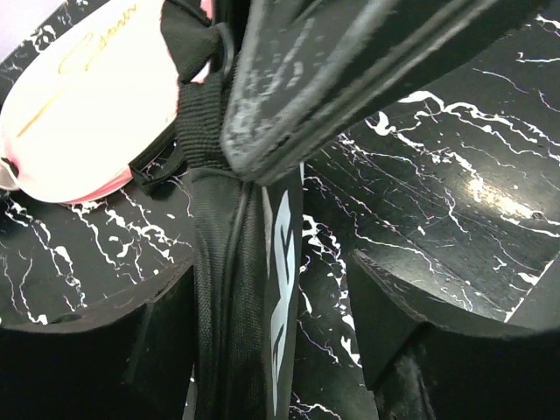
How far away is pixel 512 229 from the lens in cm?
27.9

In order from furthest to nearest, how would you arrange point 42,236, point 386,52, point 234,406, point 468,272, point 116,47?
1. point 116,47
2. point 42,236
3. point 468,272
4. point 234,406
5. point 386,52

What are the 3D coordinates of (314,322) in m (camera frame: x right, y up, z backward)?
(0.028, -0.094, -0.292)

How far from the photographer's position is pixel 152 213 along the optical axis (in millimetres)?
364

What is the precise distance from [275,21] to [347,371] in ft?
0.872

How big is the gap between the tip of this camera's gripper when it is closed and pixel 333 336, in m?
0.166

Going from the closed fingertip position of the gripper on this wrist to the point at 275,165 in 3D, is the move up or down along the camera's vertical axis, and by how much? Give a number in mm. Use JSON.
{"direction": "up", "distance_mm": 31}

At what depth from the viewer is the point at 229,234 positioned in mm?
98

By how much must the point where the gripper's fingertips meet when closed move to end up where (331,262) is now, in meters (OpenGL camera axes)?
(0.046, -0.024, -0.155)

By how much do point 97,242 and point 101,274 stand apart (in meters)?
0.036

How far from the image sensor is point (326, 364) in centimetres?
28.0

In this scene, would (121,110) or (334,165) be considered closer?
(334,165)

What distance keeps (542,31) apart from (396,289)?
374 millimetres

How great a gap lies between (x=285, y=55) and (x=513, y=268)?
27.8cm

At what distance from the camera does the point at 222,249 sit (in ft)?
0.322

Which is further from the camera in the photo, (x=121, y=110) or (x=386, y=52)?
(x=121, y=110)

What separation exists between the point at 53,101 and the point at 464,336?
1.614 feet

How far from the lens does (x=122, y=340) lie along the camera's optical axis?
2.73 inches

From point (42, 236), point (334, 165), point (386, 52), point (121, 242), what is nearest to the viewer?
point (386, 52)

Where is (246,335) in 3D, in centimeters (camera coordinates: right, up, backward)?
(-1.0, -3.6, -10.0)

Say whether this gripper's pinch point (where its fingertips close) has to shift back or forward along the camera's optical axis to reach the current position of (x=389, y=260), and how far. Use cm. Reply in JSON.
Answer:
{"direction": "forward", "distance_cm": 14.4}

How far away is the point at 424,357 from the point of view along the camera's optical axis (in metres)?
0.069

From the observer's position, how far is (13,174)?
39.4 cm

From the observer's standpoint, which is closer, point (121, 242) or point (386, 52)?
point (386, 52)

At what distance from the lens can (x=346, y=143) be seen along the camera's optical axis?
0.338 metres

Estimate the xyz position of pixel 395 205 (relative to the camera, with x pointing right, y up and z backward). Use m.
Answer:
(0.103, 0.007, -0.307)

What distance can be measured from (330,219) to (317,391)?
146 millimetres
